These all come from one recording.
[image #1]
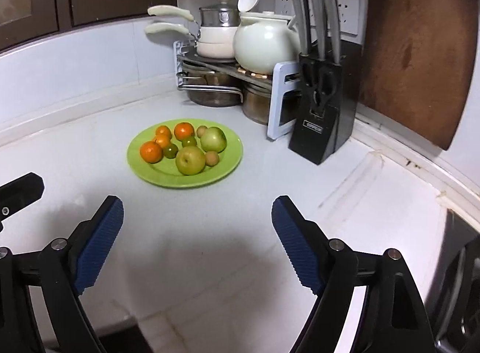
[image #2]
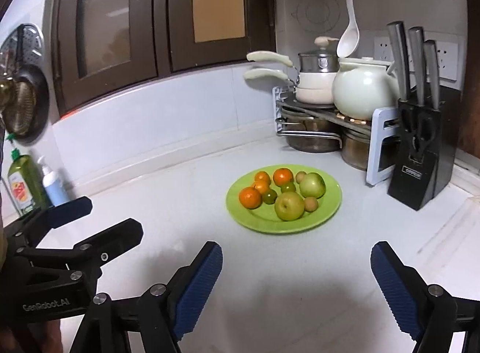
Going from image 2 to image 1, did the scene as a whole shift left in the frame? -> yes
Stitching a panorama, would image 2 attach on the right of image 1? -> no
